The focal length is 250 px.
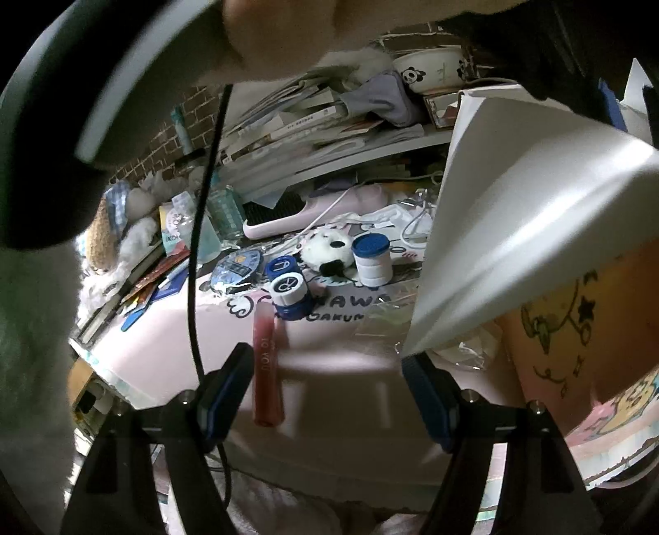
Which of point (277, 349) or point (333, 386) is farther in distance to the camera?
point (277, 349)

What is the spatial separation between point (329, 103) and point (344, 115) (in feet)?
0.250

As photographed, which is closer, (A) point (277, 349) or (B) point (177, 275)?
(A) point (277, 349)

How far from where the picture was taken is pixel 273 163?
1.125 feet

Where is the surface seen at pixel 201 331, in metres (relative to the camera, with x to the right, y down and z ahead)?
(-0.124, 0.051, 0.219)

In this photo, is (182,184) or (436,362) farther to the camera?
(182,184)

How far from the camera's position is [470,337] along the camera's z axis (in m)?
0.124

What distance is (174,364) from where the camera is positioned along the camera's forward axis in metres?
0.192

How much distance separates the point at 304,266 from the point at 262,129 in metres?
0.266

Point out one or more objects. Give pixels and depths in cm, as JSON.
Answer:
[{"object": "reddish lip gloss tube", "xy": [267, 366], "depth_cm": 15.1}, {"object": "toy panda", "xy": [327, 252], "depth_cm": 22.2}]

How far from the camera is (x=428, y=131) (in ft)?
0.832

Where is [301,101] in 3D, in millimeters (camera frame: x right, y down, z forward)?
(-46, -295, 342)

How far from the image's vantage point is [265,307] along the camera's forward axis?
0.664ft

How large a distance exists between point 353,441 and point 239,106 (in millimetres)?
553

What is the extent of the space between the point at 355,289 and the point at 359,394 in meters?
0.096

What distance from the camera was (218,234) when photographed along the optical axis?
36.8cm

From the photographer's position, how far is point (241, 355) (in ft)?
0.348

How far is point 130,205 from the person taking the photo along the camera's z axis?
309 mm
